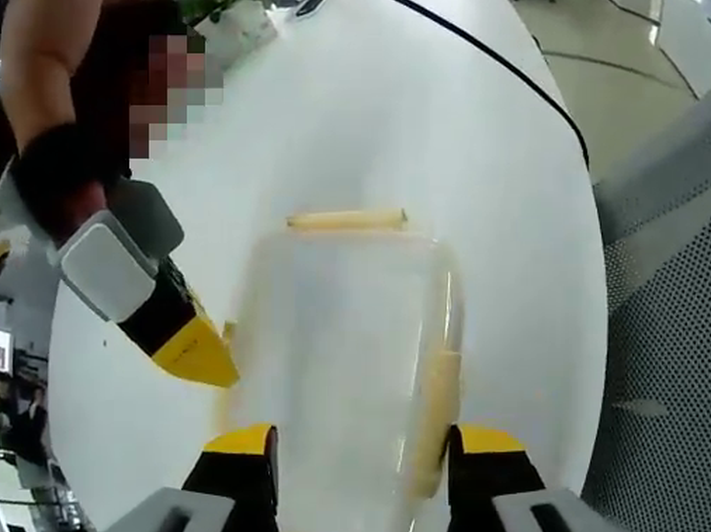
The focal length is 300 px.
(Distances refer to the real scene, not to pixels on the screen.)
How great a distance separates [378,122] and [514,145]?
0.410 ft

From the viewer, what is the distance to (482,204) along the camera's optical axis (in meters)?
0.20

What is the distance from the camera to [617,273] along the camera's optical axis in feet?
0.51

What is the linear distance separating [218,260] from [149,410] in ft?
0.68

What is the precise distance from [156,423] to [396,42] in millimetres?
545

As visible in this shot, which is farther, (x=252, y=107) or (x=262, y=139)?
(x=252, y=107)

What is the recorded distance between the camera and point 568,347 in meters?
0.15

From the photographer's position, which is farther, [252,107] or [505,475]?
[252,107]

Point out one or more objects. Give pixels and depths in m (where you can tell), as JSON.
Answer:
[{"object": "black cable", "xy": [496, 55]}, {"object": "white table", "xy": [398, 104], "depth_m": 0.259}, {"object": "clear plastic container", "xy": [349, 371]}]

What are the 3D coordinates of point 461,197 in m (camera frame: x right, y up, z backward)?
(0.077, 0.051, -0.205)

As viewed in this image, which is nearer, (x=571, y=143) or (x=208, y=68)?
(x=571, y=143)

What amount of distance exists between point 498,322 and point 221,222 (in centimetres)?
27.6

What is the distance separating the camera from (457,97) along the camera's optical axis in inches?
9.36

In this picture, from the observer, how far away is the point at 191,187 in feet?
1.14

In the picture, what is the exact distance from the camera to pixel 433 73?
0.26 m

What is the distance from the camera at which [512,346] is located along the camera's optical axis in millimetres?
160

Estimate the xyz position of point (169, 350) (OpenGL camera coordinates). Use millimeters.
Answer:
(-69, -29, -91)

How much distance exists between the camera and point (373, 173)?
239mm
